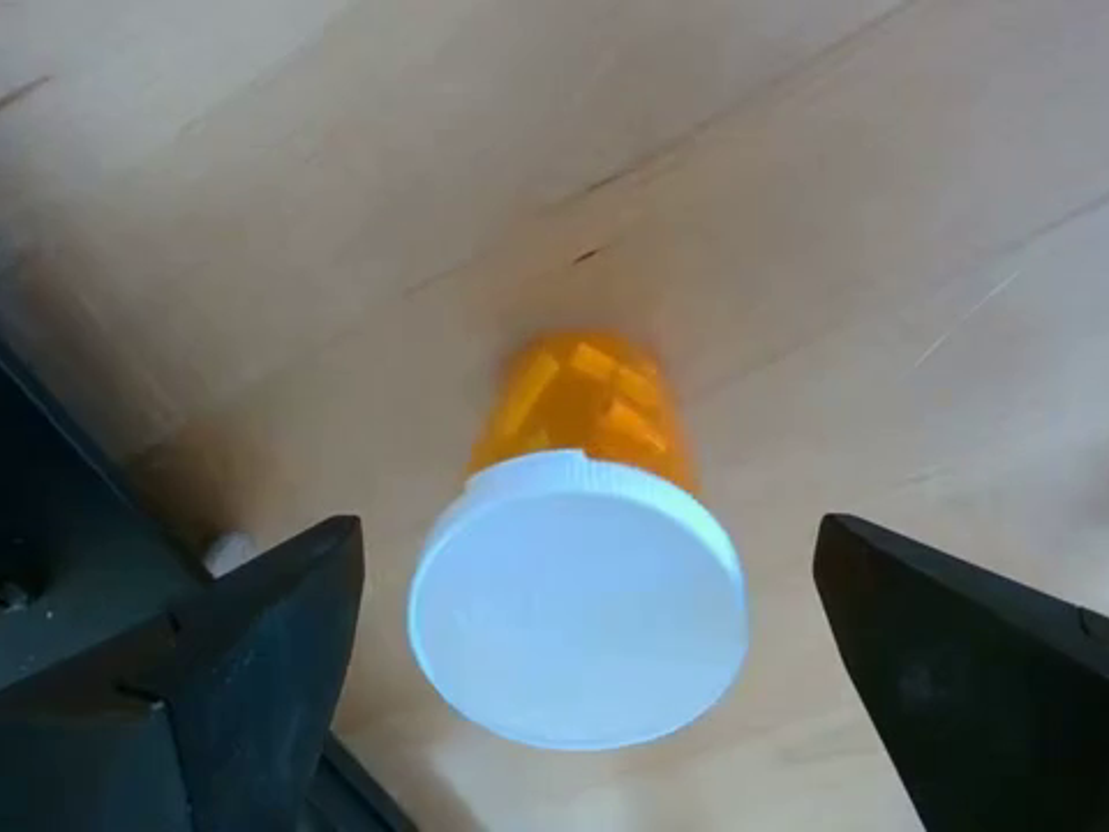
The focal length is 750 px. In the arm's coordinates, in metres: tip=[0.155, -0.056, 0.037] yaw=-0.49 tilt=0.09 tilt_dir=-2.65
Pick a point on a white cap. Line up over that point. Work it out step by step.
White cap: pixel (578, 625)
Where the gripper would land: (584, 553)
Gap right in the picture ≈ -0.001 m
Gap up in the picture ≈ 0.002 m
Picture right, in the arm's axes = (cos(yaw), sin(yaw)) = (cos(-0.49), sin(-0.49)) = (0.882, -0.471)
Picture up, in the arm's axes = (-sin(yaw), cos(yaw)) = (0.471, 0.882)
Move = gap right · picture right + gap up · picture up = -0.001 · (0.882, -0.471) + 0.002 · (0.471, 0.882) = (0.000, 0.002) m
Target = tip + move = (0.155, -0.056) + (0.000, 0.002) = (0.155, -0.054) m
Distance to move = √(0.000² + 0.002²) = 0.002 m
Lined up before the move (within 0.02 m)? 0.002 < 0.02, so yes
